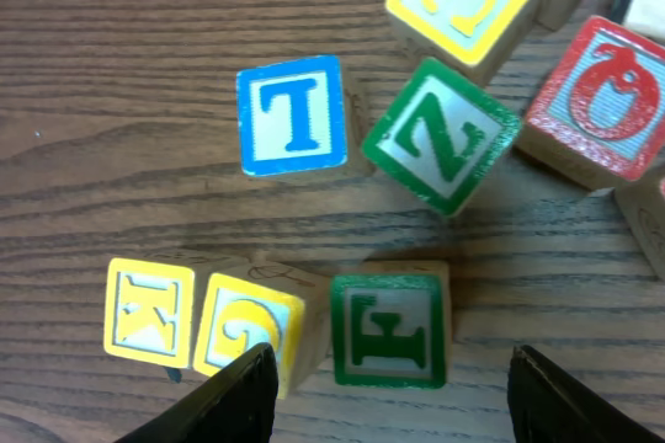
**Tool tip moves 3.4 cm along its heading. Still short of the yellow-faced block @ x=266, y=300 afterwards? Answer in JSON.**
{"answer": false}

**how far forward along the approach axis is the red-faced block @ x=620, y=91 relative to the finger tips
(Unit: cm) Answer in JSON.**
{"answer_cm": 2.4}

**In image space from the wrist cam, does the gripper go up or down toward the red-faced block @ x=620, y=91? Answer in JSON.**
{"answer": "up"}

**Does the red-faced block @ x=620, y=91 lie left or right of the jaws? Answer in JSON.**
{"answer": "right"}

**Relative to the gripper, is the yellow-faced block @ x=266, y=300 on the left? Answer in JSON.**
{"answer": true}

